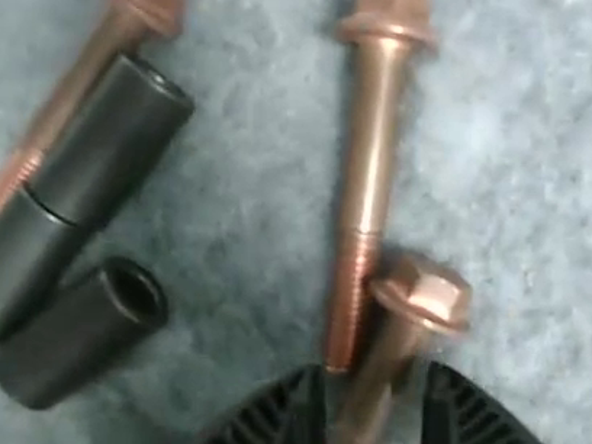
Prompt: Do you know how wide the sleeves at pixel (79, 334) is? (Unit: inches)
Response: About 0.7 inches across.

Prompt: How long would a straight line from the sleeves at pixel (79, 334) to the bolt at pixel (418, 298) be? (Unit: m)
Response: They're about 0.067 metres apart.

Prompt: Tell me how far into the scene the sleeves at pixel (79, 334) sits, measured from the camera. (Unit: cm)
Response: Somewhere near 12.9 centimetres.

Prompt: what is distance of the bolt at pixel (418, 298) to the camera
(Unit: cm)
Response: About 11.7 centimetres from the camera.

